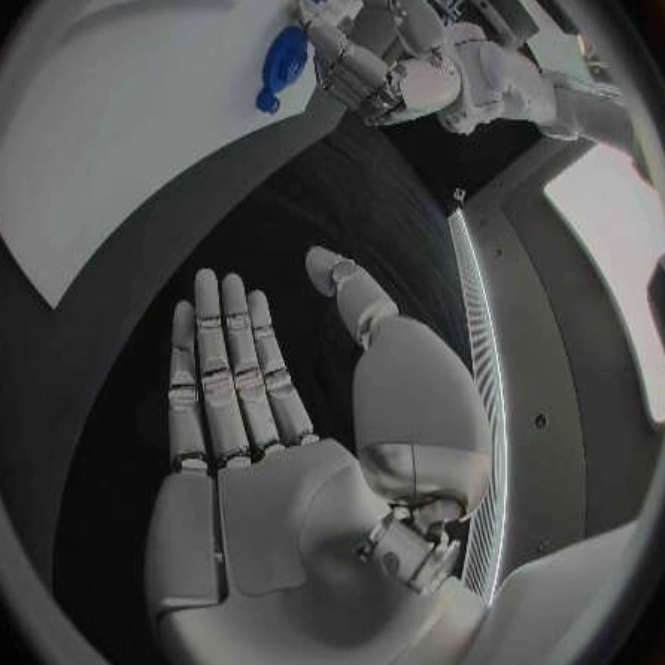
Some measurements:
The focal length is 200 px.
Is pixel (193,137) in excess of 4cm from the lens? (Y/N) Y
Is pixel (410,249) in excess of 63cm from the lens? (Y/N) Y
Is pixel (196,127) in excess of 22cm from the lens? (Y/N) N
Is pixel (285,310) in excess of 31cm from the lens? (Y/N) Y
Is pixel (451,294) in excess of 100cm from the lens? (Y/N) Y
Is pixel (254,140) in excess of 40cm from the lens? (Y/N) N
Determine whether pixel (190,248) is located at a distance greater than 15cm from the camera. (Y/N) Y
